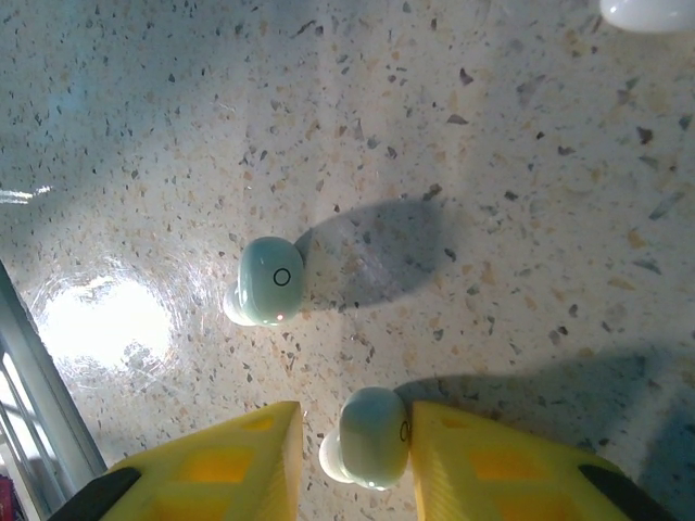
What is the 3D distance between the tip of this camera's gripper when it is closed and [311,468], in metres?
0.033

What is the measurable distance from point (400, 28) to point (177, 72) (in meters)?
0.070

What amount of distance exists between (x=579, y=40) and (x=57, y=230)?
7.59 inches

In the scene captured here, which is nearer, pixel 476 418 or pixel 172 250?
pixel 476 418

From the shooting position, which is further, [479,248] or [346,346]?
[346,346]

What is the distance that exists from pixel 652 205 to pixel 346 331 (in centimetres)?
6.5

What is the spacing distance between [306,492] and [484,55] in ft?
0.377

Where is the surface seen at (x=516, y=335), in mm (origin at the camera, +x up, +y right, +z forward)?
(-13, 32, 80)

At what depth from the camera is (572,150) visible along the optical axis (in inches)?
2.77

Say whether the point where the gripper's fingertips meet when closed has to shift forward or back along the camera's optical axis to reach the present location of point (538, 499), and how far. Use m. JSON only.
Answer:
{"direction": "back", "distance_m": 0.035}

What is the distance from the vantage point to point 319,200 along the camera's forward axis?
100mm

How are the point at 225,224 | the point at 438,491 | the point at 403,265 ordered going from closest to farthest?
the point at 438,491 < the point at 403,265 < the point at 225,224

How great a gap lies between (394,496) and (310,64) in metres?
0.103

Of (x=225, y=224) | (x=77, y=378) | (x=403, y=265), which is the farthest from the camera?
(x=77, y=378)

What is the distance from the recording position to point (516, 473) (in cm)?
7.0

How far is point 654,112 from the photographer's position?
0.064m

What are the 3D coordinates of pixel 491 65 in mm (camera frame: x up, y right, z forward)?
(36, 25, 75)

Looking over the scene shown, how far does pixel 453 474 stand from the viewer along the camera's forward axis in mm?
61

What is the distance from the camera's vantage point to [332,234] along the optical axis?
0.326ft

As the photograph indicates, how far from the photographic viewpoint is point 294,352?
0.368ft

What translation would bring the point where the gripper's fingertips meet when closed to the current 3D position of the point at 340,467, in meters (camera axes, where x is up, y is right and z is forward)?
(-0.011, -0.003, 0.002)

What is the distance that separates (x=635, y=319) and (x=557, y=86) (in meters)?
0.041

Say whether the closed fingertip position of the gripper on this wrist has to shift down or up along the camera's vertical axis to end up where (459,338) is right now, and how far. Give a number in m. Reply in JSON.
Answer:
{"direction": "up", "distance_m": 0.020}

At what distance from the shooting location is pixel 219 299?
0.125 m

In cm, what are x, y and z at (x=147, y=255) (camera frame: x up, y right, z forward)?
(0.3, -6.8, 14.2)

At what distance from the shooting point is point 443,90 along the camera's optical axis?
0.080 m

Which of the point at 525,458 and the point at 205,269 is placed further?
the point at 205,269
